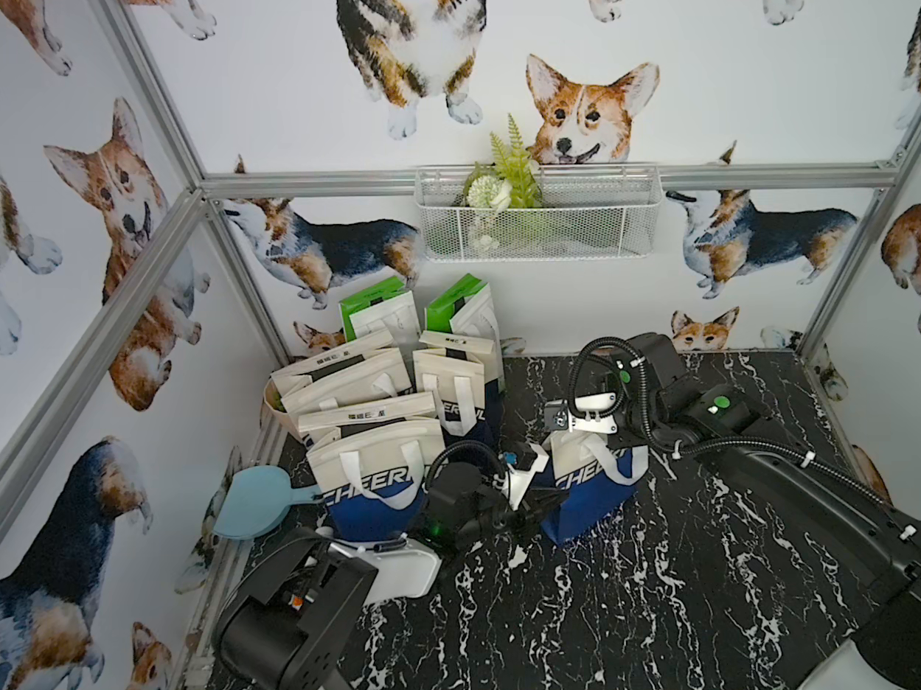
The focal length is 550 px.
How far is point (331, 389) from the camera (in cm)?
85.6
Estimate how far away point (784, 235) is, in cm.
106.2
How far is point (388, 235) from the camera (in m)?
1.042
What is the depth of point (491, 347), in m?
0.865
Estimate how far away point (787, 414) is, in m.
1.141
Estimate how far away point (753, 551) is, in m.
0.944
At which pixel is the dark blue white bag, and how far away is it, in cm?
(448, 369), 86.7 cm
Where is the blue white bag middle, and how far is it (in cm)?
(371, 465), 82.4 cm
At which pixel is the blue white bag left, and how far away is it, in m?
(375, 369), 0.881 m
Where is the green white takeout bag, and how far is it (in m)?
(388, 309), 0.965 m
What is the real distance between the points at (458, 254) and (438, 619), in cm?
59.4
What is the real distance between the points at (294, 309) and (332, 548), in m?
0.775
